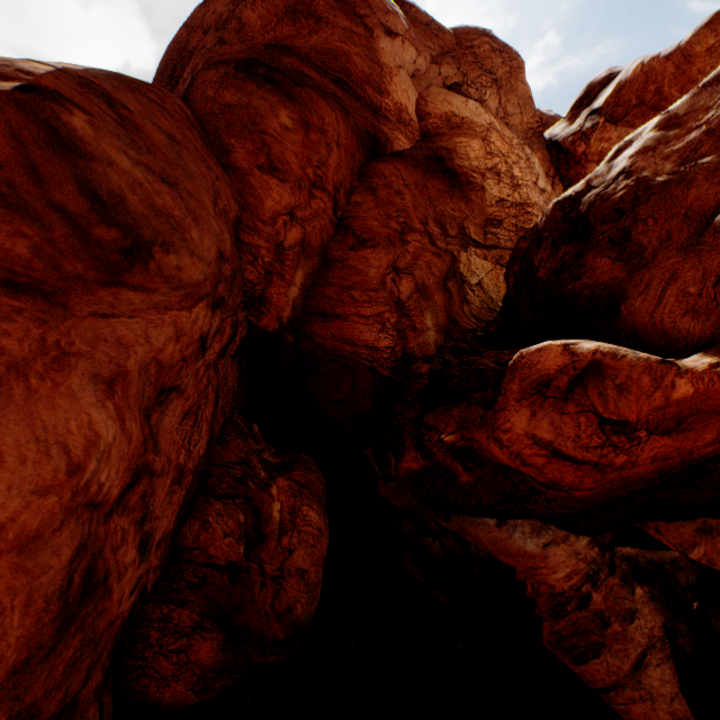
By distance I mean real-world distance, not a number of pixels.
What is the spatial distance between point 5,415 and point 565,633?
605 inches

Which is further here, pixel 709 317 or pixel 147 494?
pixel 147 494

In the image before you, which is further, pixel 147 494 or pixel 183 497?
pixel 183 497

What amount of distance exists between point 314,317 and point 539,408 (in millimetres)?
10259

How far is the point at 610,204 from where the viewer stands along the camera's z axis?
9.26 meters

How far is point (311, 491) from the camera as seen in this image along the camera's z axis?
13.8 meters

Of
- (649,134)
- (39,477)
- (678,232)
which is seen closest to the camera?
(39,477)

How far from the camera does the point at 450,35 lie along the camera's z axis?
2320 cm

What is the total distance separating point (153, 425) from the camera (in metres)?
9.34

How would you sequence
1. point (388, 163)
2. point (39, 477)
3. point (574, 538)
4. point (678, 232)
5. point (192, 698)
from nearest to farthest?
point (39, 477) → point (678, 232) → point (192, 698) → point (574, 538) → point (388, 163)

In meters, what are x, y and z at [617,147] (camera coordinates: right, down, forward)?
(7.07, -5.84, 9.91)

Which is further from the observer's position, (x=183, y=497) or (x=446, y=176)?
(x=446, y=176)

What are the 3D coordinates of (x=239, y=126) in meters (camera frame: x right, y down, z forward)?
(-4.39, -8.48, 13.07)

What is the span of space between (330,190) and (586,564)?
16442 millimetres

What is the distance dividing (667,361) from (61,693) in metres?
13.7

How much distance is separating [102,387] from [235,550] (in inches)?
275

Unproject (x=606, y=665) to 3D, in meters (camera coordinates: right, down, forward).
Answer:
(7.09, 8.77, 10.34)

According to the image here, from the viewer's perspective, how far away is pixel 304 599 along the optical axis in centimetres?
1211

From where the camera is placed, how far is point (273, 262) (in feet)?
46.3

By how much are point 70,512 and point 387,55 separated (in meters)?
20.6

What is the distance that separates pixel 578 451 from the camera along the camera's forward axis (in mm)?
7805

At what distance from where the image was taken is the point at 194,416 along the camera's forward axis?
11.0 meters

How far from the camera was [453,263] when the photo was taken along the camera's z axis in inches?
631
